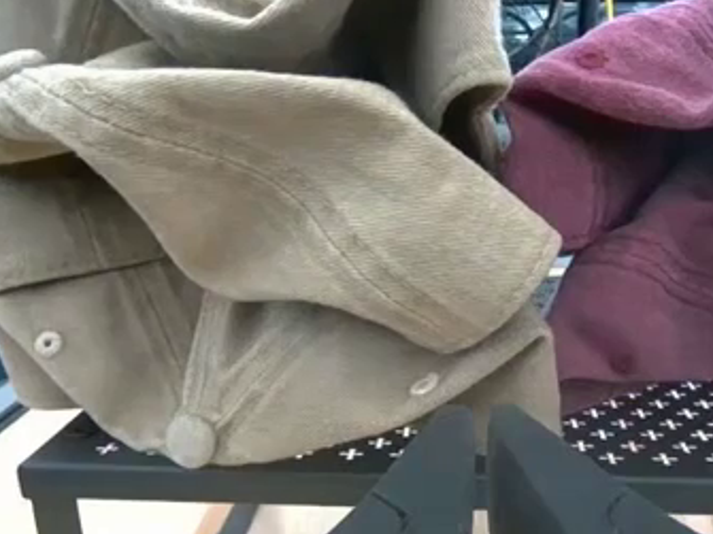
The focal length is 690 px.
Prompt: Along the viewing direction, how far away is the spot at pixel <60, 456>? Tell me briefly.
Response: 24.4 centimetres from the camera.

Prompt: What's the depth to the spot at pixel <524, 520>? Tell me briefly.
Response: I'd say 7.8 centimetres.

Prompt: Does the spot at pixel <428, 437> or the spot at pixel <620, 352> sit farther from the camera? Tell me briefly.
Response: The spot at pixel <620, 352> is the more distant one.

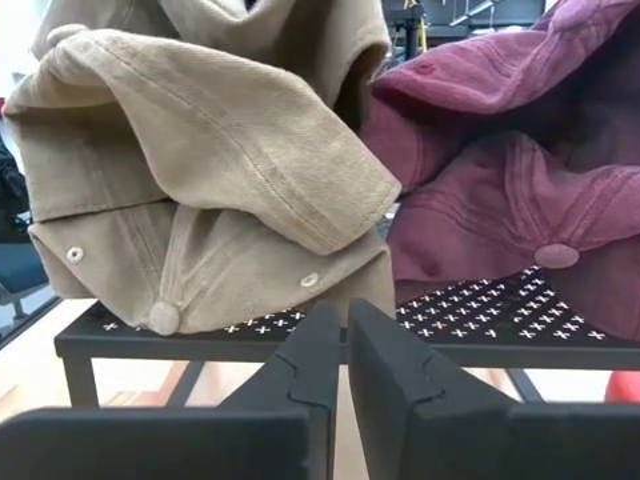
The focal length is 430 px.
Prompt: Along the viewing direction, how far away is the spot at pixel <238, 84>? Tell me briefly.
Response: 17.3 centimetres from the camera.

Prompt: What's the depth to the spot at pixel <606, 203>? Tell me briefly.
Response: I'd say 20.7 centimetres.

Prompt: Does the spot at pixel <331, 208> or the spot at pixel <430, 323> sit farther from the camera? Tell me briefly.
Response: The spot at pixel <430, 323> is the more distant one.

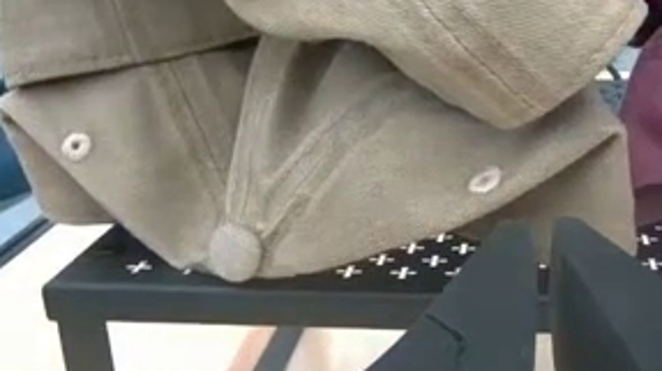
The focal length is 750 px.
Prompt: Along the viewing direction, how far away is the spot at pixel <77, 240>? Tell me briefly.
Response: 58.5 centimetres from the camera.

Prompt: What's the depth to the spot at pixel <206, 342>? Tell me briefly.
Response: I'd say 44.9 centimetres.

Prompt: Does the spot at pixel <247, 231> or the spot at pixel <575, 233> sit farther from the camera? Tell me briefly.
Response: The spot at pixel <247, 231> is the more distant one.

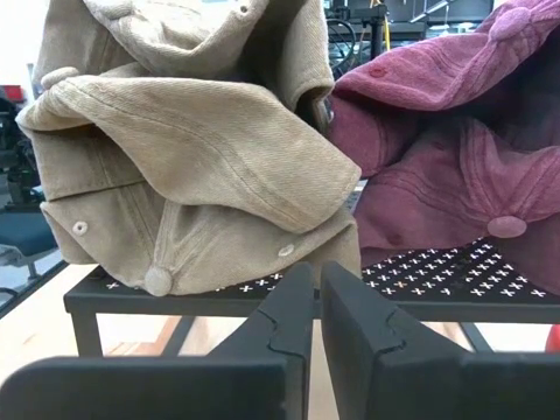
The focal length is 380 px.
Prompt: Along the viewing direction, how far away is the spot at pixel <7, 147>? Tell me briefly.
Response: 71.7 centimetres from the camera.

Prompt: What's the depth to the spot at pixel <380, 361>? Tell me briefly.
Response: I'd say 6.2 centimetres.

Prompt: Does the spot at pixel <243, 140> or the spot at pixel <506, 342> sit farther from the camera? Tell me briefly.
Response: The spot at pixel <506, 342> is the more distant one.

